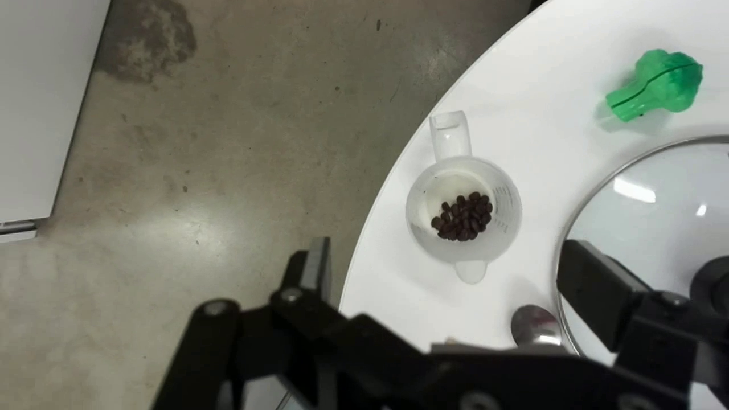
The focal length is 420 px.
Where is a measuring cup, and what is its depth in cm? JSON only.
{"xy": [506, 213], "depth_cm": 37.0}
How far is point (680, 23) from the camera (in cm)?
34.9
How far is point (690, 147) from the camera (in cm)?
35.1
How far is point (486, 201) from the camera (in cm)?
37.9
